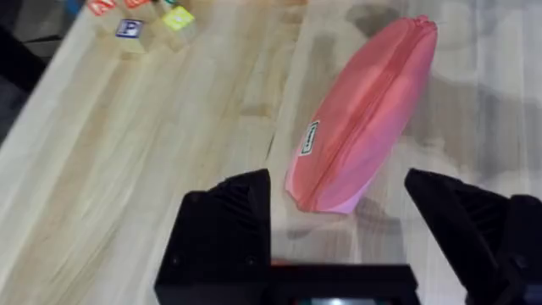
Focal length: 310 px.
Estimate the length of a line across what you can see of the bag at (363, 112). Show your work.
Actual span ≈ 8.4 cm
Endpoints: (329, 91), (398, 135)
Apparent span = √((398 − 329)² + (135 − 91)²) = 82 px
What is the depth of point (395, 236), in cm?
31.7
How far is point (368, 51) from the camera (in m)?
0.322
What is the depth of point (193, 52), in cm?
41.0
